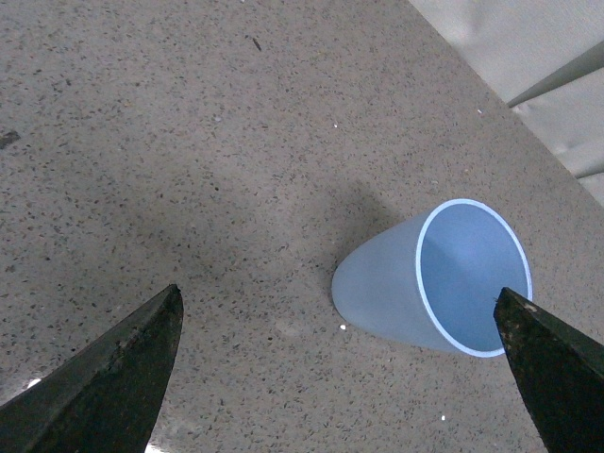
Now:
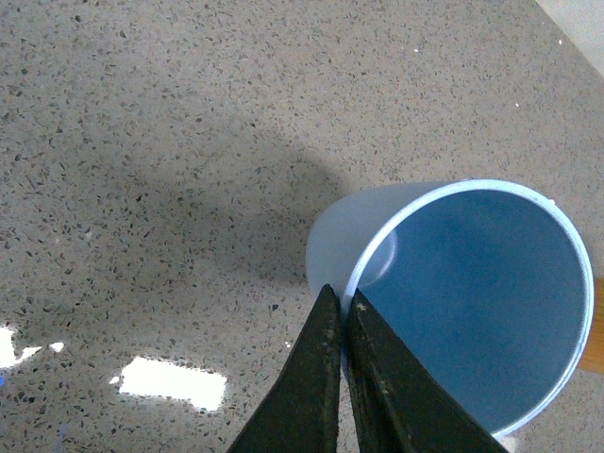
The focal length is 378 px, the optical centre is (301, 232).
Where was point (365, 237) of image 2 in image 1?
moved
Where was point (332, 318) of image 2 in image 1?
on the gripper
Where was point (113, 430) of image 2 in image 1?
out of view
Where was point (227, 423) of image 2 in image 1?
out of view
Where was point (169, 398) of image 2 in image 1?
out of view
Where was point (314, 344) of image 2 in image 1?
on the gripper
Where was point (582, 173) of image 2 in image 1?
out of view
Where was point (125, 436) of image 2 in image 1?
out of view
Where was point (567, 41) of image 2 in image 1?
out of view
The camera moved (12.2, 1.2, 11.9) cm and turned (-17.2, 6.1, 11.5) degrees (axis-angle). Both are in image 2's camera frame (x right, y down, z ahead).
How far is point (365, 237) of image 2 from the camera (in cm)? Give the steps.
Match in image 1: it moved, so can't triangulate
Depth ≈ 9.5 cm
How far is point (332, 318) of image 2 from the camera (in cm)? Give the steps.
Match in image 1: it moves with the camera, so can't triangulate
Depth ≈ 8.4 cm
